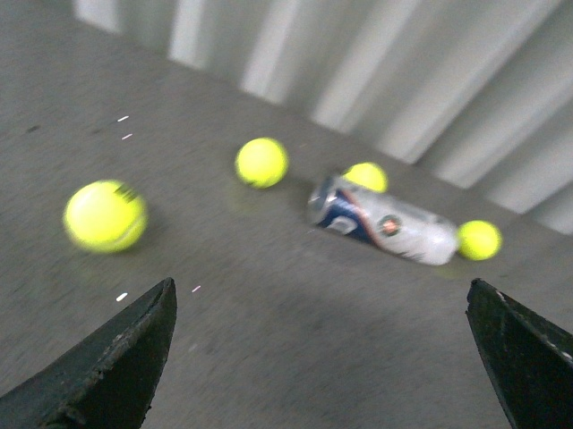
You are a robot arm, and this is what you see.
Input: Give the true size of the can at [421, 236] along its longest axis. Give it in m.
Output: It comes to about 0.219 m.
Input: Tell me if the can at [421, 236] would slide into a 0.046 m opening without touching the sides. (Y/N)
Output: N
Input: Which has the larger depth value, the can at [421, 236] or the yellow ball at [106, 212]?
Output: The can.
